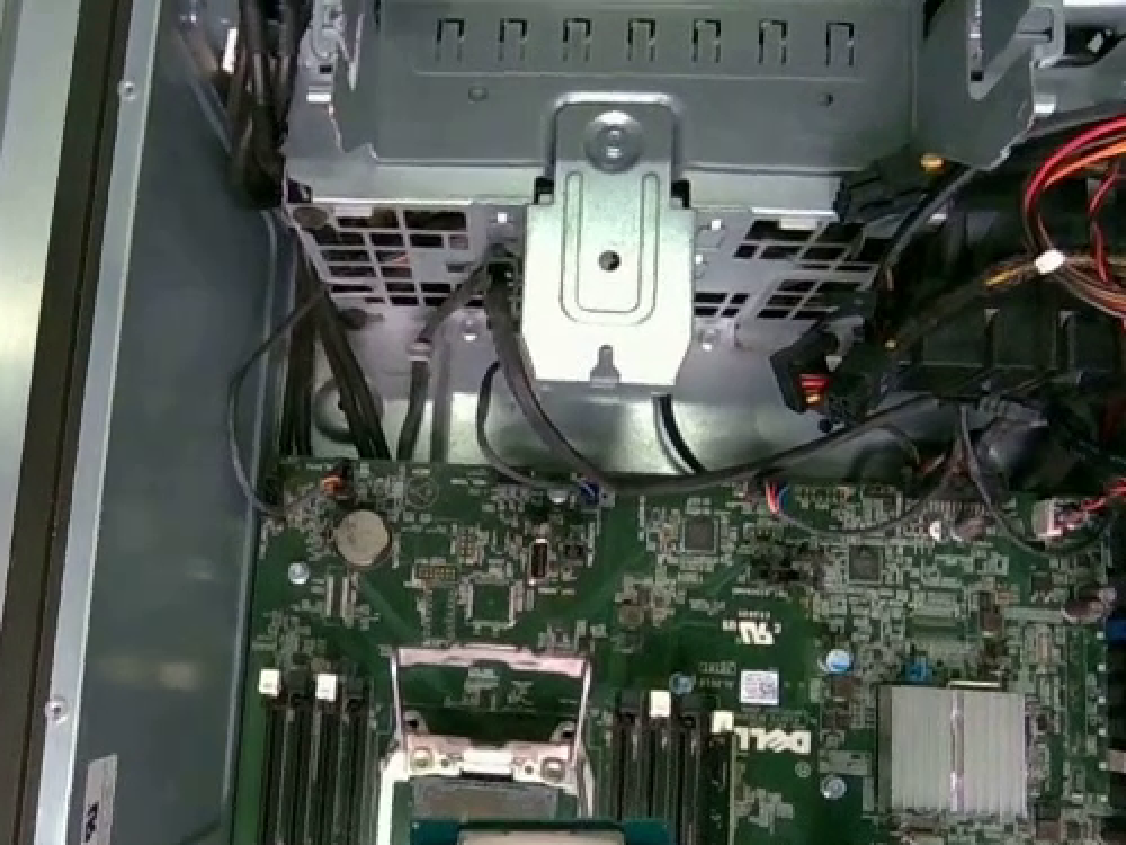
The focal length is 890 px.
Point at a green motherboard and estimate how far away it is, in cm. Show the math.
Pixel: (771, 697)
Opposite edges: (240, 734), (1104, 774)
Span in the image = √((1104 - 240)² + (774 - 734)²) = 865 px
True span ≈ 30.2 cm
Depth = focal length · true span / span in the image = 890 · 30.2 / 865 = 31.1 cm
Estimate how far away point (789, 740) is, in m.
0.311
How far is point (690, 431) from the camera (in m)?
0.338
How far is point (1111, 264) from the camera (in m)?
0.233
